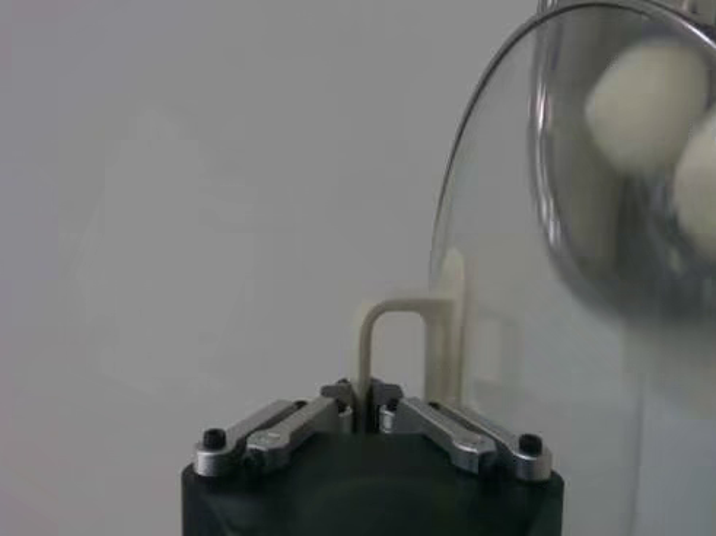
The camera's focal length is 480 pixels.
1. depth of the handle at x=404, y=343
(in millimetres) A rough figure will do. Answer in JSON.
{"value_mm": 556}
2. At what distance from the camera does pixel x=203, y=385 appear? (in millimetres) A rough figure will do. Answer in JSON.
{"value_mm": 554}
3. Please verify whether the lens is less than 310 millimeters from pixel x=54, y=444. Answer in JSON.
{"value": false}
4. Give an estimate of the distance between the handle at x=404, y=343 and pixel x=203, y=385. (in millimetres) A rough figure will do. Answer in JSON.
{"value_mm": 240}
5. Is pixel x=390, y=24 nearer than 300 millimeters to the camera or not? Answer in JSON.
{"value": false}
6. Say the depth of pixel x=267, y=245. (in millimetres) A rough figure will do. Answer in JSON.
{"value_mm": 552}
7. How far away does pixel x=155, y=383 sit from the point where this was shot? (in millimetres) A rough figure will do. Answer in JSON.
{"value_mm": 553}
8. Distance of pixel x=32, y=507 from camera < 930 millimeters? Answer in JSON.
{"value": true}
